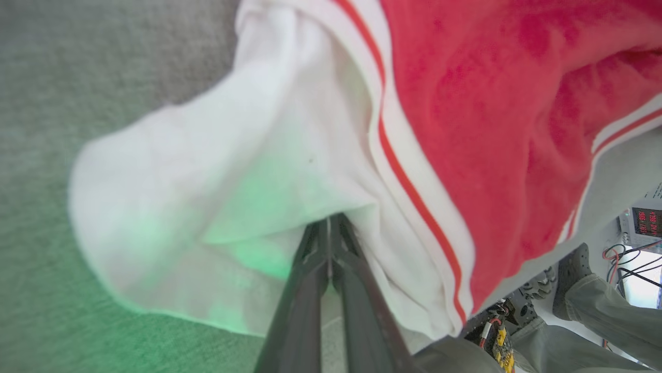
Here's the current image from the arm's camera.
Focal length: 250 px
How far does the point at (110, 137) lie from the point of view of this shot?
approximately 63 mm
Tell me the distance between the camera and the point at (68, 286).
approximately 69 mm
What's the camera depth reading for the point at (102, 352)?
approximately 77 mm
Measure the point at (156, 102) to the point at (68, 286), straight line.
approximately 59 mm
